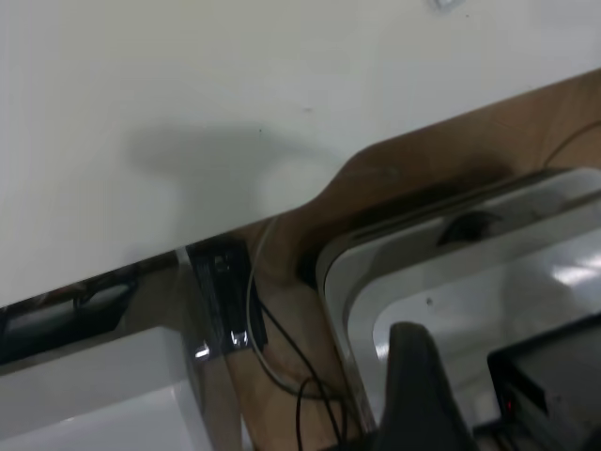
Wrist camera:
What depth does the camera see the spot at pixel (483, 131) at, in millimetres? 1190mm
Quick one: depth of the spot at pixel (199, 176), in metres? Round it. 0.39m
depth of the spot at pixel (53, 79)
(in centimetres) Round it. 36cm
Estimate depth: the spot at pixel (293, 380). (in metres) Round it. 1.24m
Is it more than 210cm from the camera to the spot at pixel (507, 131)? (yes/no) no
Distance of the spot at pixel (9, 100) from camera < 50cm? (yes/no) yes
